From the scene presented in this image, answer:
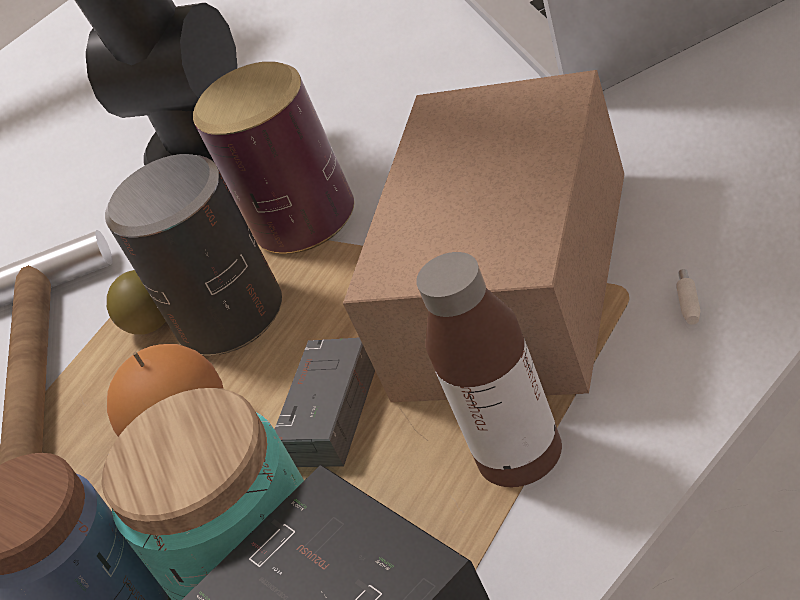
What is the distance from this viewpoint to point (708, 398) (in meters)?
0.671

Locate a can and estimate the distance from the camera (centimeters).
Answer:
(194, 253), 76.5 centimeters

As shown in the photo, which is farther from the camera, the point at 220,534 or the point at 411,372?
the point at 411,372

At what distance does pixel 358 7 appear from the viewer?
1098mm

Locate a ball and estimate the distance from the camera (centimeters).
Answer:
(132, 305), 83.2 centimeters

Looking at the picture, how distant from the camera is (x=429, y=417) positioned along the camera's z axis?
2.374 feet

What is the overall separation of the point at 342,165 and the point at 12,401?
284 millimetres

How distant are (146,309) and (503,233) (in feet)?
0.871

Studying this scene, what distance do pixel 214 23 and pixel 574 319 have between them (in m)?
0.379

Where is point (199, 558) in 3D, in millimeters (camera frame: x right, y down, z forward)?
(-95, 122, 614)

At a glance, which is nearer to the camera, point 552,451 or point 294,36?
point 552,451

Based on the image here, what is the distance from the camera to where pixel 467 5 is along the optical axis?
3.417ft

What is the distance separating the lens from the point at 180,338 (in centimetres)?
82.1

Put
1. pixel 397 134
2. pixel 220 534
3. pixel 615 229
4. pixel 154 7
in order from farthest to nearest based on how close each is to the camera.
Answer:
pixel 397 134 → pixel 154 7 → pixel 615 229 → pixel 220 534

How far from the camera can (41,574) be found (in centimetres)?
60.6

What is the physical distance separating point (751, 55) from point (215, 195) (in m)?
0.375

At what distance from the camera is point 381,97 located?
983 millimetres

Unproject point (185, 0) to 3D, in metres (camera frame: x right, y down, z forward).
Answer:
(-0.201, -0.280, 1.216)

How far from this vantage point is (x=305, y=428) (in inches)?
28.11
